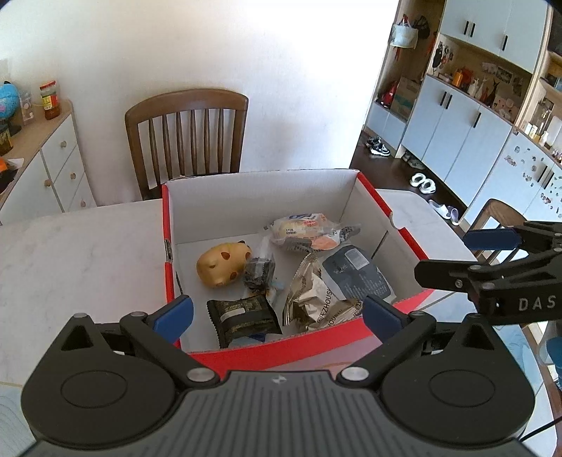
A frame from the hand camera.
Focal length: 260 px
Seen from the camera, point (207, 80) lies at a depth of 82.5 centimetres.
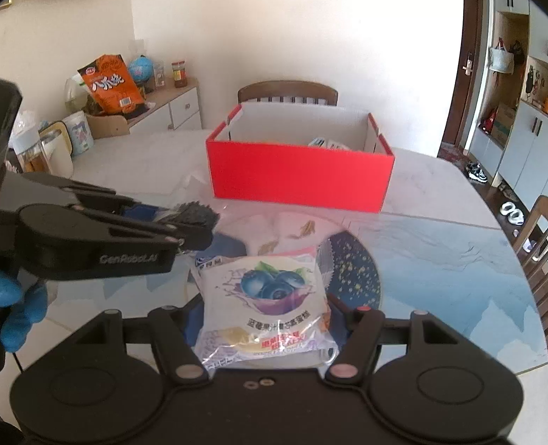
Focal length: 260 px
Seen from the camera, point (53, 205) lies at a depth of 9.4 centimetres.
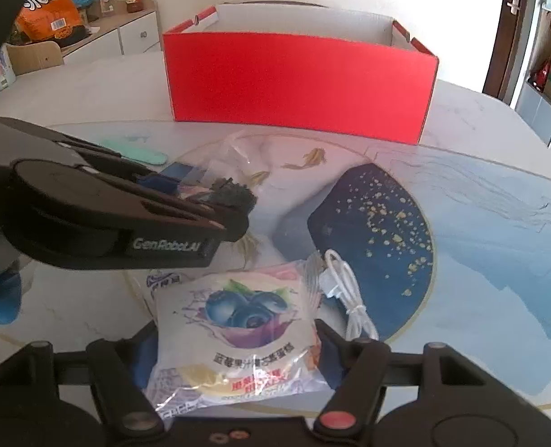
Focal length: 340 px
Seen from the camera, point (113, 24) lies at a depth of 81.8 centimetres.
